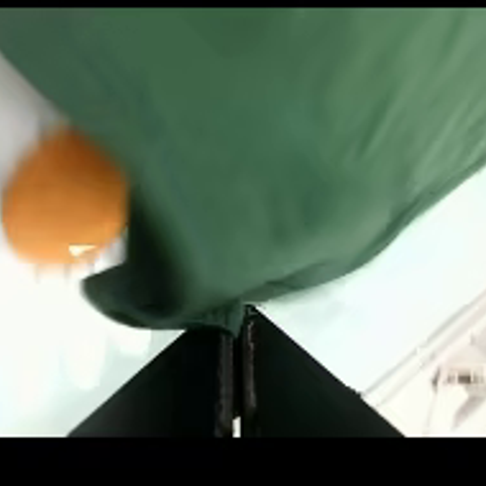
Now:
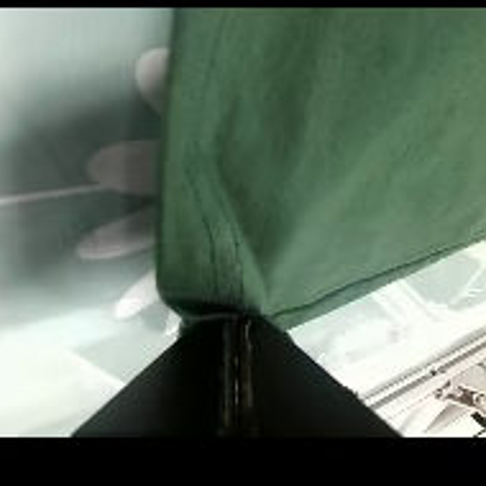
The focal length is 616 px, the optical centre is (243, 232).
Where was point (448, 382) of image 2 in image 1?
[439, 366]
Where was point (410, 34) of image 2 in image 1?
[118, 52]
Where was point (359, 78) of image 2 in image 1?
[83, 107]
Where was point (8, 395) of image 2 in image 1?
out of view
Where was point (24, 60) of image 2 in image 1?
out of view
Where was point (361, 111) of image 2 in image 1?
[111, 136]
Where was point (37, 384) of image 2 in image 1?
out of view
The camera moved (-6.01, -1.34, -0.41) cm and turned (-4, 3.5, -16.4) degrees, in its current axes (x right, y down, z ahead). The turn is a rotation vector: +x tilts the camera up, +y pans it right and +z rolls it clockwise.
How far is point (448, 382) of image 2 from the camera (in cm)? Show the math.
Match in image 1: (439, 366)
Lens distortion: small
Without the rotation = (439, 366) rotated by (4, -3.5, 16.4) degrees = (358, 363)
Parallax in x = 358 - 448 = -90 px
Pixels from centre = 358 - 243 = 115 px
Depth = (focal length * move right - pixels from centre * move ahead) / parallax = (616 * (-6.01) - 115 * (-0.41)) / (-90) = (-3702.16 - (-47.15)) / (-90) = -3655.01 / (-90) = 40.6 cm
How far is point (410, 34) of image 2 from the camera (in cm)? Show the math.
Match in image 1: (118, 52)
Lens distortion: small
Without the rotation = (118, 52) rotated by (4, -3.5, 16.4) degrees = (140, -32)
Parallax in x = 140 - 410 = -270 px
Pixels from centre = 140 - 243 = -103 px
Depth = (focal length * move right - pixels from centre * move ahead) / parallax = (616 * (-6.01) - (-103) * (-0.41)) / (-270) = (-3702.16 - 42.23) / (-270) = -3744.39 / (-270) = 13.9 cm
